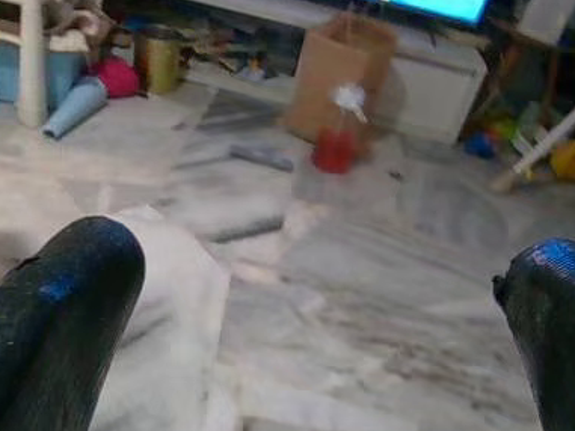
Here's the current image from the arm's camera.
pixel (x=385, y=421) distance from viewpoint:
104.1 centimeters
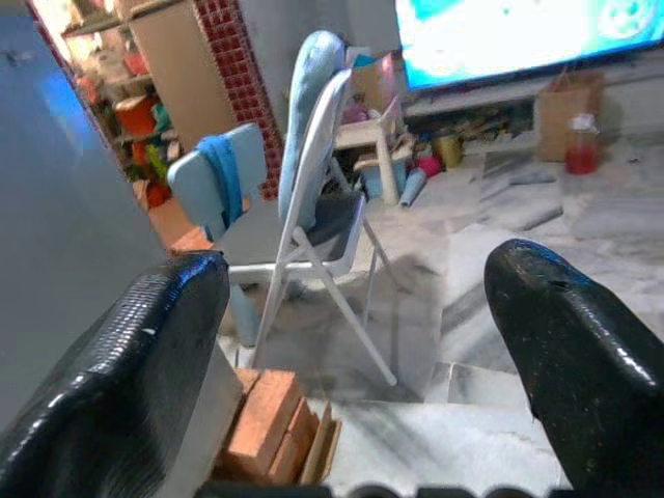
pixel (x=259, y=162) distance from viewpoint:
130.4 centimeters
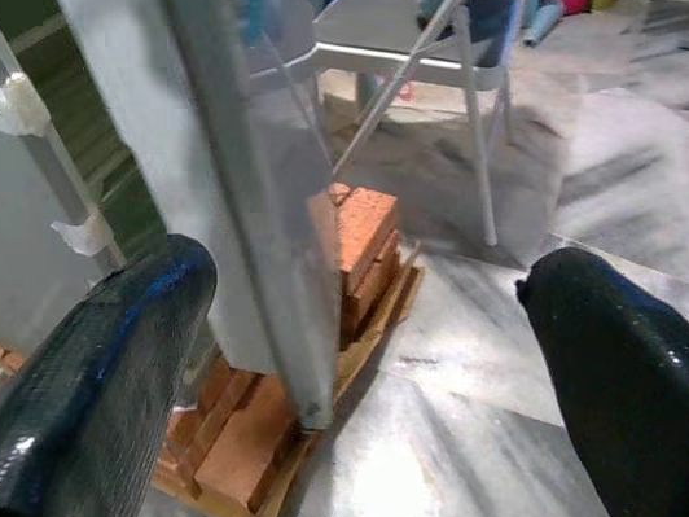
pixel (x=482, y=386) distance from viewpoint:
90.9 centimeters
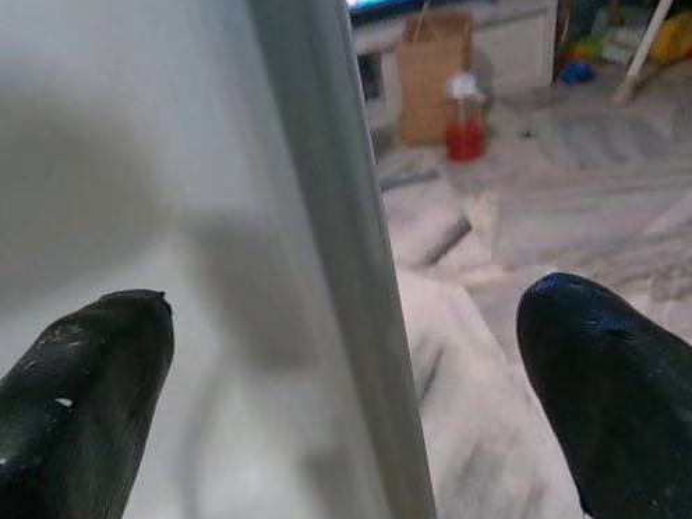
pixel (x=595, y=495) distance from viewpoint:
7.9 centimeters
